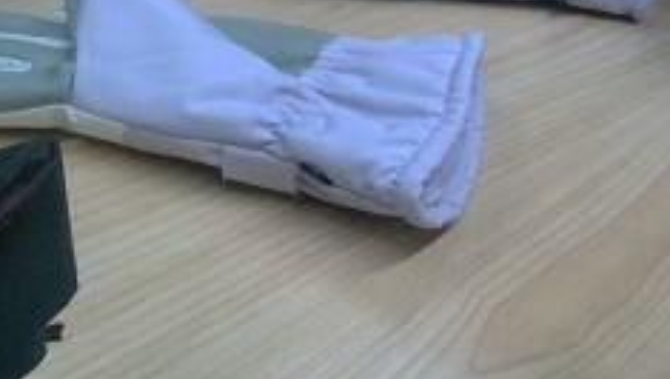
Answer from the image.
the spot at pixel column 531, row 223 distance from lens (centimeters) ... 21.1
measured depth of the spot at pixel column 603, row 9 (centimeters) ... 37.1
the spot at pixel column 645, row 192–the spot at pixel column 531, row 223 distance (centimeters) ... 5.2
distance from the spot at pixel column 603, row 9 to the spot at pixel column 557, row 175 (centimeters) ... 18.7
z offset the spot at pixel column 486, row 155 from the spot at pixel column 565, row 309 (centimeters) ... 6.3
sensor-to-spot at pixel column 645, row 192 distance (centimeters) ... 22.9
